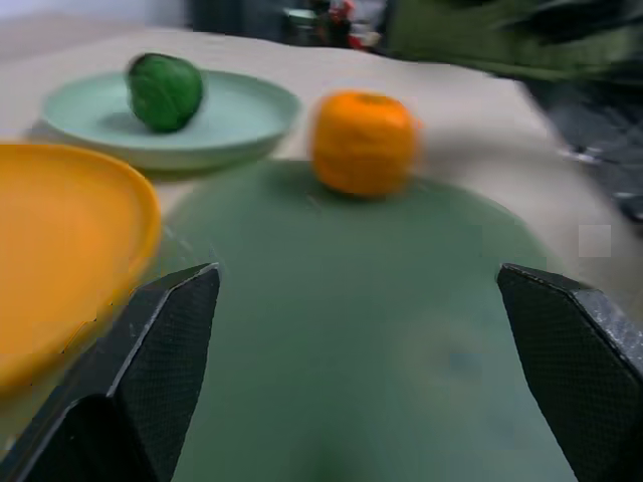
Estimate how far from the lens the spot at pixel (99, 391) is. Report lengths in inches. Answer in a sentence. The camera sees the spot at pixel (99, 391) at a depth of 2.1 inches.
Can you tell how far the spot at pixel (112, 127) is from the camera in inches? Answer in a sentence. The range from the camera to the spot at pixel (112, 127) is 12.0 inches.
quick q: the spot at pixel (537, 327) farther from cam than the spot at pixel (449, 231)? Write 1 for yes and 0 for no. 0
